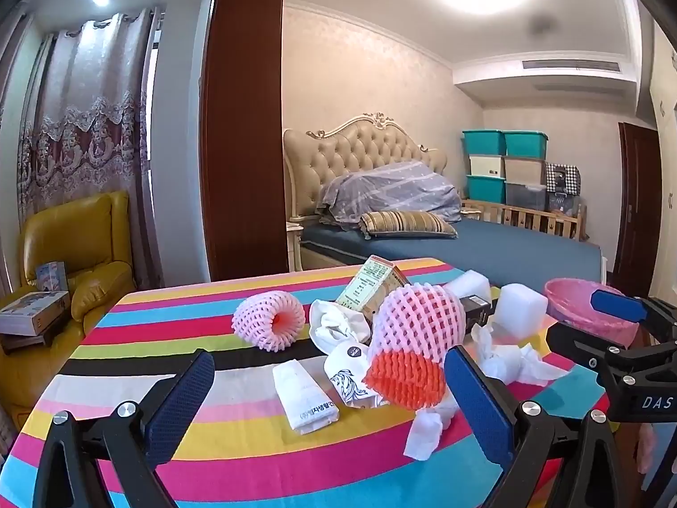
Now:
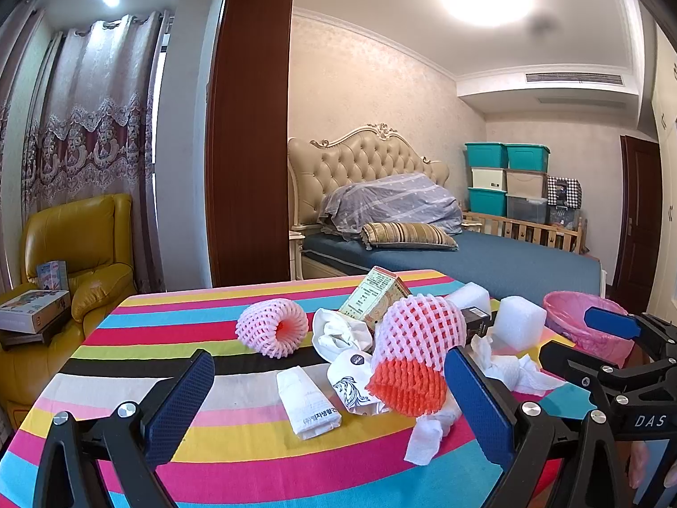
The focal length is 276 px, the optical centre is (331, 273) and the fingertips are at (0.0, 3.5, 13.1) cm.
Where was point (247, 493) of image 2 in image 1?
[245, 490]
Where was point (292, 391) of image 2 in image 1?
[288, 385]
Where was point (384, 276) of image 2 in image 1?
[380, 265]
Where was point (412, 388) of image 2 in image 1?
[410, 380]
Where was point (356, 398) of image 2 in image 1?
[353, 391]
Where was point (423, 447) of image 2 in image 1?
[423, 440]
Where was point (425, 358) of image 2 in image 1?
[423, 350]
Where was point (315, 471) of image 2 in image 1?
[313, 467]
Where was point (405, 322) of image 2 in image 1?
[402, 312]
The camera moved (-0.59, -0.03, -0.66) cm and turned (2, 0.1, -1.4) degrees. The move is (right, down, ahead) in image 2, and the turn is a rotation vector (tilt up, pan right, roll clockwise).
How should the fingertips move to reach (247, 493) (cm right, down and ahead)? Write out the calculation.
Same point in image 1: (245, 490)
Lens distortion: too large to triangulate
Estimated depth ≈ 15.8 cm
Right of the camera ≈ -6.6 cm
Down from the camera ≈ 17.3 cm
From the fingertips = (right, down, depth) - fingertips = (-6.6, 17.3, 15.8) - (0.0, 3.5, 13.1) = (-6.6, 13.8, 2.7) cm
Between the fingers? no
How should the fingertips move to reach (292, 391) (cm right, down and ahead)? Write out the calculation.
Same point in image 1: (288, 385)
Lens distortion: small
Corrected for the turn = (288, 385) rotated by (-2, -0.1, 1.4) degrees = (284, 395)
Disparity in x = 284 - 292 = -8 px, too small to triangulate
Estimated depth ≈ 25.1 cm
Right of the camera ≈ -3.8 cm
Down from the camera ≈ 11.6 cm
From the fingertips = (right, down, depth) - fingertips = (-3.8, 11.6, 25.1) - (0.0, 3.5, 13.1) = (-3.8, 8.1, 12.0) cm
Between the fingers? no
